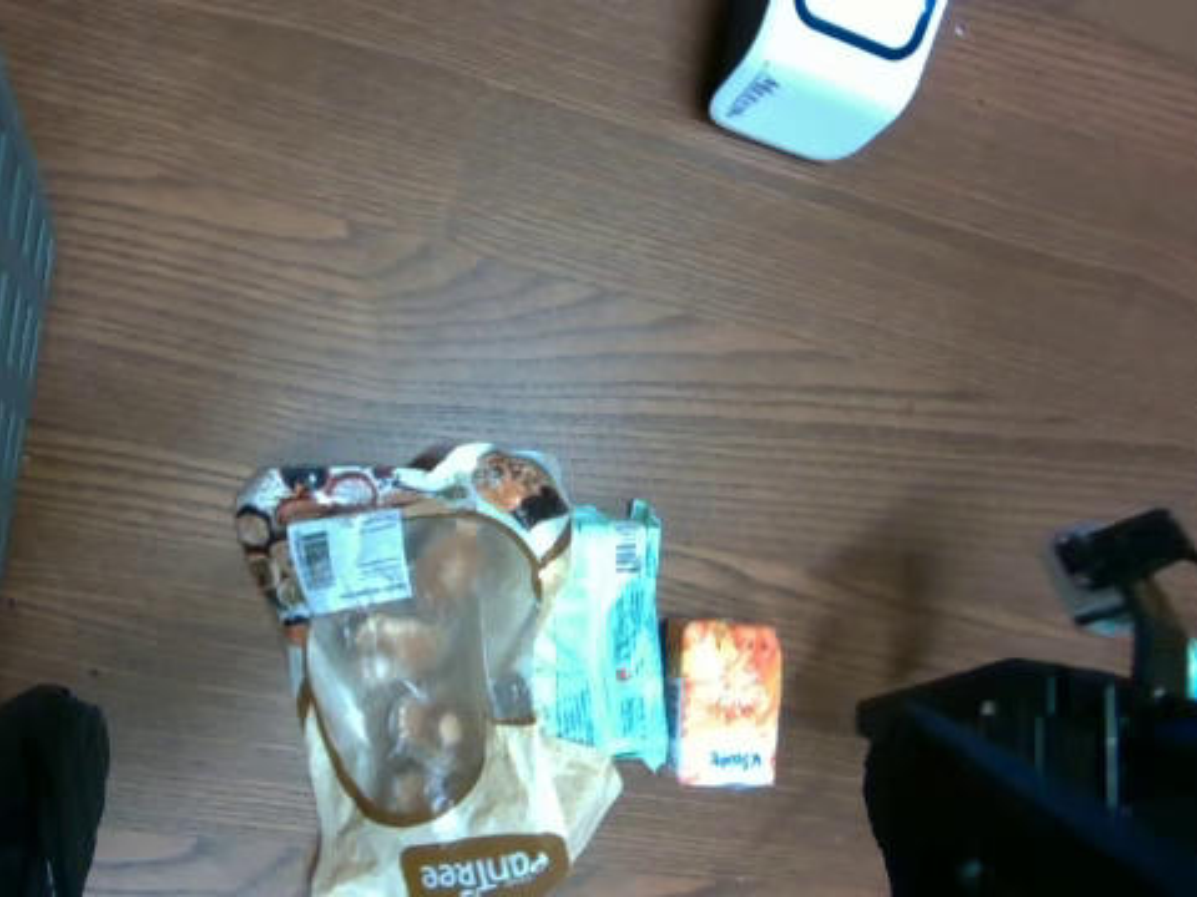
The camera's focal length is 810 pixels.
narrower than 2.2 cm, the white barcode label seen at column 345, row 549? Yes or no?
No.
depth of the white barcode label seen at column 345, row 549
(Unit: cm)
~34.1 cm.
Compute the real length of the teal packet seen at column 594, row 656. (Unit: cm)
~10.9 cm.
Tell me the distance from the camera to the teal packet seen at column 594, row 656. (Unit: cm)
~37.4 cm.
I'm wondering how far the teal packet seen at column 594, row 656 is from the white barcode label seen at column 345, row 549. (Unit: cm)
~12.6 cm.
